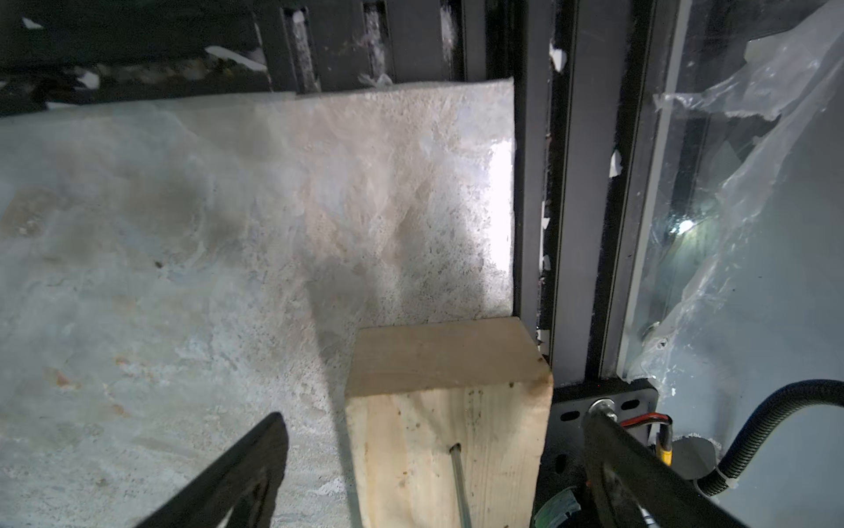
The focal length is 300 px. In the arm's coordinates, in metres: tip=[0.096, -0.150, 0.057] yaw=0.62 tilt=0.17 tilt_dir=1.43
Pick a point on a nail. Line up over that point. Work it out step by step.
Nail: at (459, 475)
Spot straight below the gripper: (425, 384)
Error right in the image ≈ 0.013 m
Error up in the image ≈ -0.039 m
Image right, in the arm's axes = (cos(yaw), sin(yaw)) = (cos(0.62), sin(0.62)) = (0.814, 0.581)
Image up, in the arm's axes = (-sin(yaw), cos(yaw)) = (-0.581, 0.814)
Move = error right × image right + error up × image up = 0.013 × (0.814, 0.581) + (-0.039) × (-0.581, 0.814) = (0.033, -0.024) m
Target = tip + move = (0.096, -0.150) + (0.033, -0.024) = (0.129, -0.174) m
Distance to move = √(0.033² + (-0.024)²) = 0.041 m
Lined up already (within 0.02 m)? 0.041 ≥ 0.02, so no
